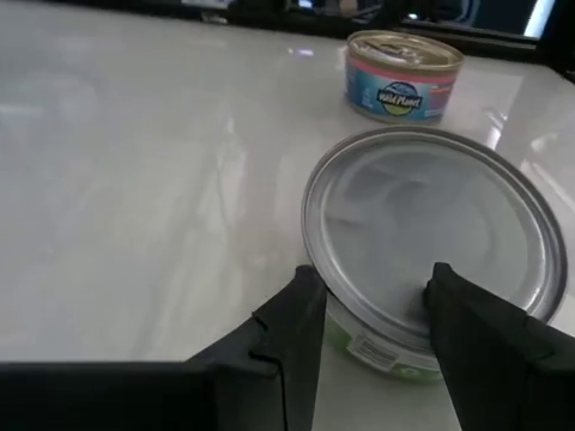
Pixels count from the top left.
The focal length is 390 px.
the can @ (418,201) alignment move from the gripper axis ... Right by 1.8cm, up by 1.5cm
